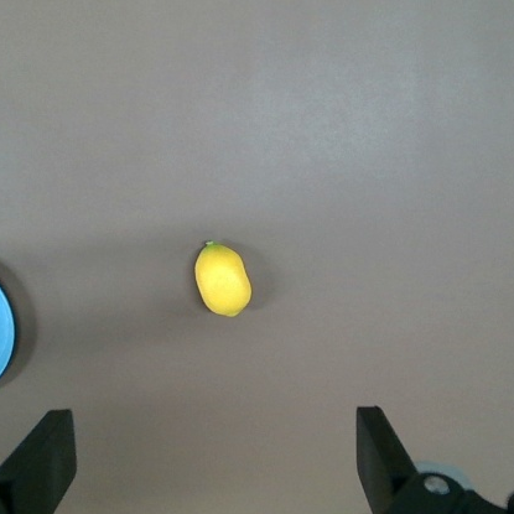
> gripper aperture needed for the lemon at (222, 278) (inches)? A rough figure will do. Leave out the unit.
2
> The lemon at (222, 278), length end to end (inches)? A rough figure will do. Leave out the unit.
4
